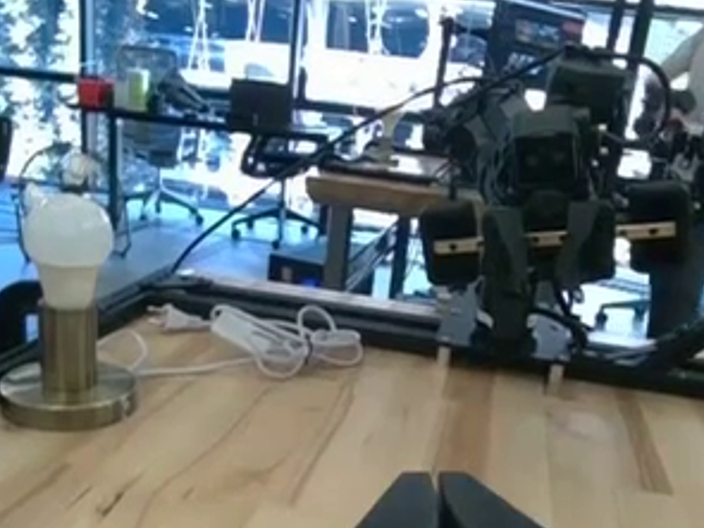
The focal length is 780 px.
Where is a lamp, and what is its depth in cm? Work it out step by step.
Position in the image: (68, 393)
Endpoints: (68, 194), (68, 428)
Span in the image = 428 - 194 = 234 px
Actual span: about 16.0 cm
Depth = focal length * actual span / span in the image = 780 * 16.0 / 234 = 53.3 cm
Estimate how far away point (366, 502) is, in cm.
48.7
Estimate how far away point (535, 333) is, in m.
0.76
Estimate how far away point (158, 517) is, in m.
0.45
